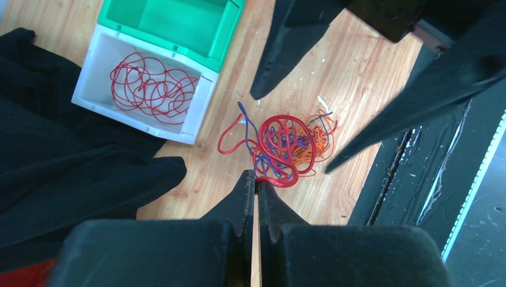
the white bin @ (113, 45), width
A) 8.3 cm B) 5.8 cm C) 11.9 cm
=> C
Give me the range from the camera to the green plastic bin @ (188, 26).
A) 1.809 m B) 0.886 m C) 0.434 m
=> C
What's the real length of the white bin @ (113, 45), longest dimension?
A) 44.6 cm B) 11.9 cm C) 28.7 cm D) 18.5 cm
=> D
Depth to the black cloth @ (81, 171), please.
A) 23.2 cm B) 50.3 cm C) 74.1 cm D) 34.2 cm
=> A
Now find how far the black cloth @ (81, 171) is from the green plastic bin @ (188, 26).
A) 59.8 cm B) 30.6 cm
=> B
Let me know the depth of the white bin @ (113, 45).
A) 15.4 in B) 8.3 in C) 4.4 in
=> A
